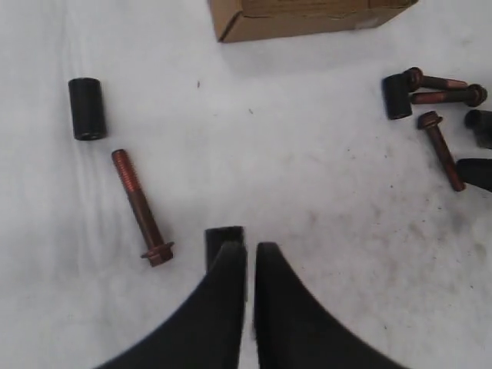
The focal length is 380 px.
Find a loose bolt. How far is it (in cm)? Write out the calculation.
Position in the image: (143, 208)
Opposite edges: (131, 161), (161, 263)
Apparent size = sqrt((161 - 131)^2 + (263 - 161)^2) = 106 px
Actual size: about 6.6 cm
Distance from the camera = focal length * actual size / apparent size = 380 * 6.6 / 106 = 23.7 cm
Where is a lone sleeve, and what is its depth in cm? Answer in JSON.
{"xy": [87, 108], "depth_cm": 21.8}
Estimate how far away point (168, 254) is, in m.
0.230
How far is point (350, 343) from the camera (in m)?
0.067
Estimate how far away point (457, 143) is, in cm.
34.2
